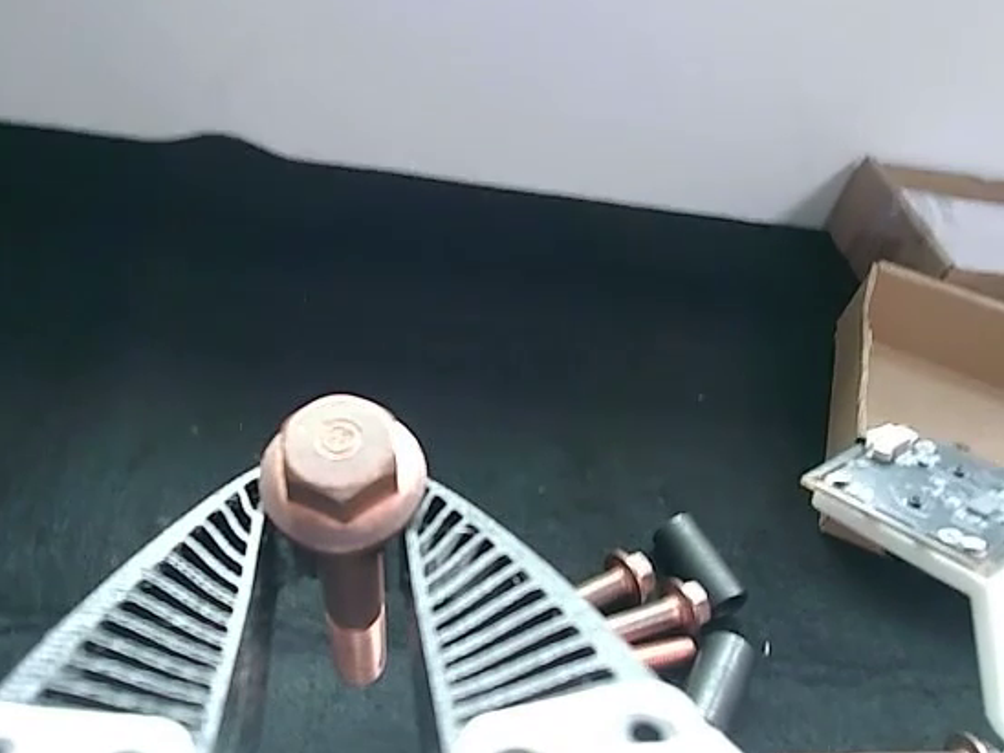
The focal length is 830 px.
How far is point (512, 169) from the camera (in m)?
0.504
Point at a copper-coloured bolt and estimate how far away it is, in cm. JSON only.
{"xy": [684, 607], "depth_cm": 31.2}
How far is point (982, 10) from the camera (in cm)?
45.6
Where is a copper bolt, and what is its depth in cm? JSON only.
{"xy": [627, 579], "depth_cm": 31.6}
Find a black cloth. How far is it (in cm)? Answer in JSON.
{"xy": [85, 321], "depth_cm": 35.5}
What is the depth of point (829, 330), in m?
0.480
